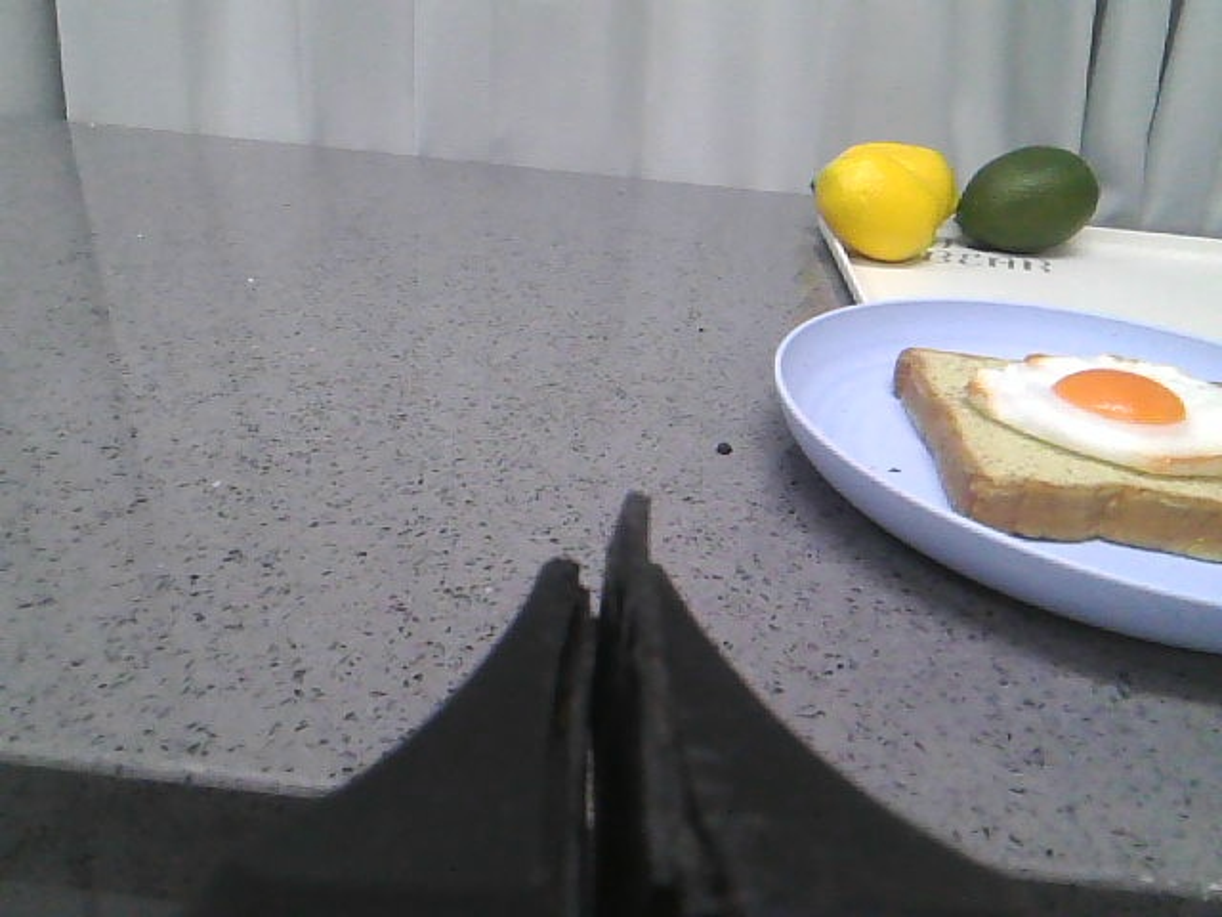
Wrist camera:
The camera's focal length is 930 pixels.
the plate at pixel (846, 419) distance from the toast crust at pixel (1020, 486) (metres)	0.082
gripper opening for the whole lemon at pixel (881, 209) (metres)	0.076
